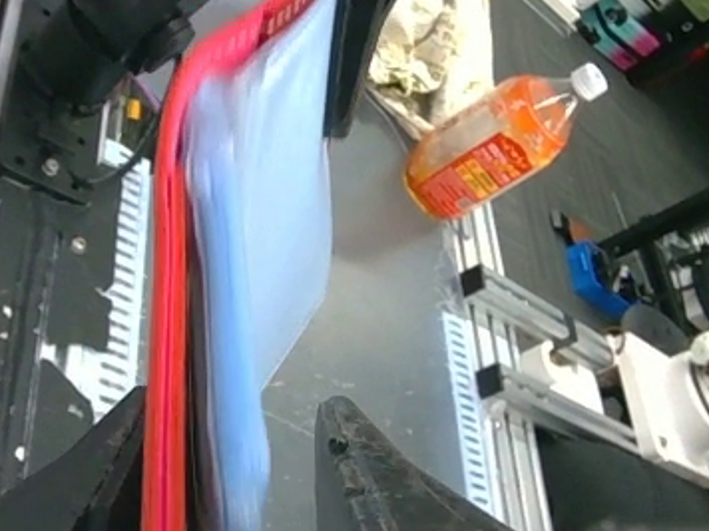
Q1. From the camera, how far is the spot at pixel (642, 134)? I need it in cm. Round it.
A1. 495 centimeters

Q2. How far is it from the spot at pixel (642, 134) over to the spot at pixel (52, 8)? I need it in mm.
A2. 4719 millimeters

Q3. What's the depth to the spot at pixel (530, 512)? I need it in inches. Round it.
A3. 32 inches

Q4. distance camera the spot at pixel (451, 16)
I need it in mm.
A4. 955 millimeters

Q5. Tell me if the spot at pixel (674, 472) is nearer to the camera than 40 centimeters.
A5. No

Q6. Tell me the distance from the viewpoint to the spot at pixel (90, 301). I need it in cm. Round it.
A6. 53 centimeters

